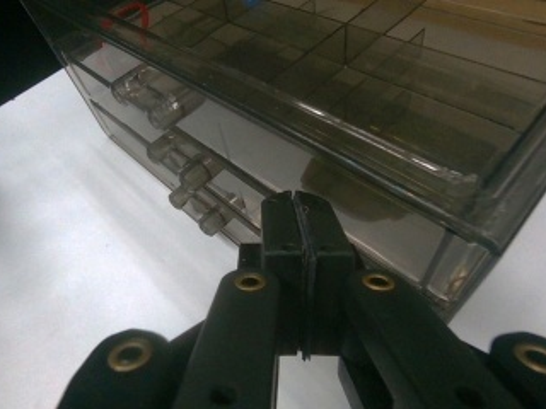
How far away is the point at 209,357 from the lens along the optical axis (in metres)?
0.052

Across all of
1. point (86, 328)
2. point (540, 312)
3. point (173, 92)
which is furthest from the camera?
point (86, 328)

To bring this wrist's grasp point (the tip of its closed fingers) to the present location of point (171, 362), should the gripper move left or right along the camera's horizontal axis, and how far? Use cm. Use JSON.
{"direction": "left", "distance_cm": 1.8}

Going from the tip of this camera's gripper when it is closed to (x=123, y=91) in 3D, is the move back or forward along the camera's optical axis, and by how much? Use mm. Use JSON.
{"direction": "forward", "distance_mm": 28}

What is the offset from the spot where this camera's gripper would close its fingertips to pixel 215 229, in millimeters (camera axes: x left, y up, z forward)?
(31, -6, 68)

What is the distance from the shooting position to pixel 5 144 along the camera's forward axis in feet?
0.889

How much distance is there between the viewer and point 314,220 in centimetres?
8.3

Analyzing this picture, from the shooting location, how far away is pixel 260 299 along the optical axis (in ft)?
0.212

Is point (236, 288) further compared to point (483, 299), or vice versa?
point (483, 299)

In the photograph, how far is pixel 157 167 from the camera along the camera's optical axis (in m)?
0.209

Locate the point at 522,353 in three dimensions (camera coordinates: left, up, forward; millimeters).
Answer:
(-37, -22, 56)

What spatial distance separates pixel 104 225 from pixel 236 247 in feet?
0.270

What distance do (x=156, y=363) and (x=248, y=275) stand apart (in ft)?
0.083

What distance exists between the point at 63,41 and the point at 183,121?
106 mm

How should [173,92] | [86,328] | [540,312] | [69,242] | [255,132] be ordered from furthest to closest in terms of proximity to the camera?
[69,242], [86,328], [540,312], [173,92], [255,132]

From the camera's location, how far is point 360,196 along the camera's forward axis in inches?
3.06

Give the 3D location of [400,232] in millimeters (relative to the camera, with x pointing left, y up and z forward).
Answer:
(-25, -6, 75)

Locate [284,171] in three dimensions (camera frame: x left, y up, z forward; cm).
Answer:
(-0.3, 0.8, 9.5)

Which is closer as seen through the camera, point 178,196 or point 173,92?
point 173,92

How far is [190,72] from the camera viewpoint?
0.106 m

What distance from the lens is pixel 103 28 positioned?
12.7cm

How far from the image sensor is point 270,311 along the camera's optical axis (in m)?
0.062

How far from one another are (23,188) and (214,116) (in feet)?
0.677

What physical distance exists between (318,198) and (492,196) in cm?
3.6

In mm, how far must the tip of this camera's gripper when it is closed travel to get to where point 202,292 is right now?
84

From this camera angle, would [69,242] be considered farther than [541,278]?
Yes

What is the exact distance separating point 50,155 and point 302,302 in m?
0.250
